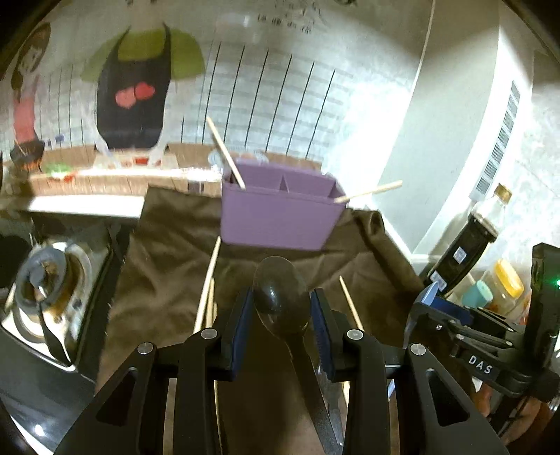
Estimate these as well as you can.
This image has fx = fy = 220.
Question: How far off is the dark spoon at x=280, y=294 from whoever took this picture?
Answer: 4.5 in

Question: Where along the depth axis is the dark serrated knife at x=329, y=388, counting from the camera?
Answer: 7.6 in

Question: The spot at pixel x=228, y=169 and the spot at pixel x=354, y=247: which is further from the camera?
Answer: The spot at pixel x=354, y=247

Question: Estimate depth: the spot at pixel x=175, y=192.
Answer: 14.4 in

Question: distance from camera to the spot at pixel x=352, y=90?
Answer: 12.7 in

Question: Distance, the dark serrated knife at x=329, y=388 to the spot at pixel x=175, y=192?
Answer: 15.6 in

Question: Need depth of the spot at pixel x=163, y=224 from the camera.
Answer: 12.1 in

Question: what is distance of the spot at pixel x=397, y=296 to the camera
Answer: 12.8 in

